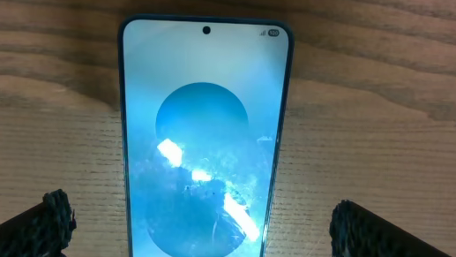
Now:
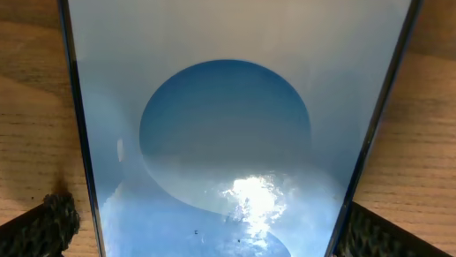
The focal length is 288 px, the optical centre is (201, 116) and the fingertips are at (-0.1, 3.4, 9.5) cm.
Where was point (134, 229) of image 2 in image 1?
[150, 186]
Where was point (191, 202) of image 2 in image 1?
[184, 166]
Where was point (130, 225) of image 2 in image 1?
[148, 184]
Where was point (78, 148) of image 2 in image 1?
[120, 136]
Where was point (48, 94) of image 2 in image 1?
[107, 104]
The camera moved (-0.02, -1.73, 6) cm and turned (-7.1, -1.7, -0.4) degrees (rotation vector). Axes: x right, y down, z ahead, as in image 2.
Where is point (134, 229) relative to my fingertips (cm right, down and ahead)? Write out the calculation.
Match in image 1: (150, 186)
Lens distortion: small
Without the rotation = (150, 186) rotated by (7.1, 1.7, 0.4) degrees = (159, 149)
Disparity in y = 149 - 229 = -80 px
Pixels from centre = 149 - 116 = 33 px
Depth = (focal length × move down - pixels from centre × move ahead) / disparity = (288 × (-1.73) - 33 × 6) / (-80) = (-498.24 - 198) / (-80) = -696.24 / (-80) = 8.7 cm
Right of the camera = (x - centre x) × depth / focal length = (134 - 201) × 8.7 / 288 = -2.0 cm
Down from the camera = (y - centre y) × depth / focal length = (229 - 116) × 8.7 / 288 = 3.4 cm
From the fingertips = (right, down, depth) - fingertips = (-2.0, 3.4, 8.7) - (-0.1, 3.4, 9.5) = (-1.9, 0.0, -0.8) cm
Is that point where the fingertips would close? yes
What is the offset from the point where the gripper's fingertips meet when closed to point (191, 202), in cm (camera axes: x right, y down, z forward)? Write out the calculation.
Match in image 1: (184, 166)
Lens distortion: small
Without the rotation = (184, 166) rotated by (7.1, 1.7, 0.4) degrees = (193, 130)
Disparity in y = 130 - 202 = -72 px
Pixels from centre = 130 - 116 = 14 px
Depth = (focal length × move down - pixels from centre × move ahead) / disparity = (288 × (-1.73) - 14 × 6) / (-72) = (-498.24 - 84) / (-72) = -582.24 / (-72) = 8.1 cm
Right of the camera = (x - centre x) × depth / focal length = (191 - 201) × 8.1 / 288 = -0.3 cm
Down from the camera = (y - centre y) × depth / focal length = (202 - 116) × 8.1 / 288 = 2.4 cm
From the fingertips = (right, down, depth) - fingertips = (-0.3, 2.4, 8.1) - (-0.1, 3.4, 9.5) = (-0.2, -1.0, -1.4) cm
Is that point where the fingertips would close? maybe
